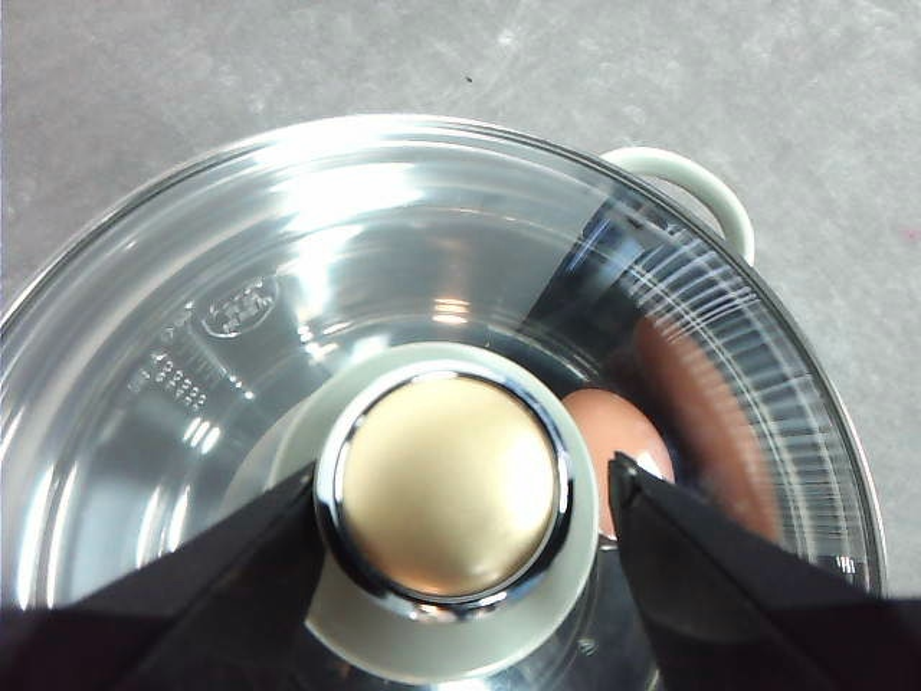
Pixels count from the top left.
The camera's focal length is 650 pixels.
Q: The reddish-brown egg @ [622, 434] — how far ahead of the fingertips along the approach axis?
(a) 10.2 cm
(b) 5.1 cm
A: a
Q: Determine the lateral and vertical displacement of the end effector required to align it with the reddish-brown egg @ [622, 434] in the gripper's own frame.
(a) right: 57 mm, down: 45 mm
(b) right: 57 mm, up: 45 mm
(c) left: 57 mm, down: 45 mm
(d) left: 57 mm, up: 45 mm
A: a
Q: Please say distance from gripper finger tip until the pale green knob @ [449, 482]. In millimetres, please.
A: 16 mm
